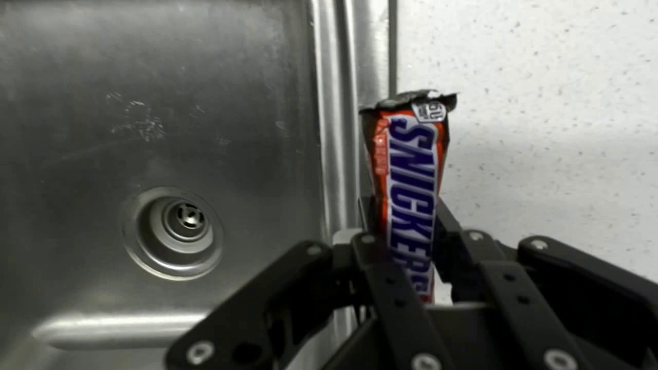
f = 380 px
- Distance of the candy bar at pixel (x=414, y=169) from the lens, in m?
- 0.14 metres
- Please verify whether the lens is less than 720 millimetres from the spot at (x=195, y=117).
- yep
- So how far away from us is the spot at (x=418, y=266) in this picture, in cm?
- 14 centimetres
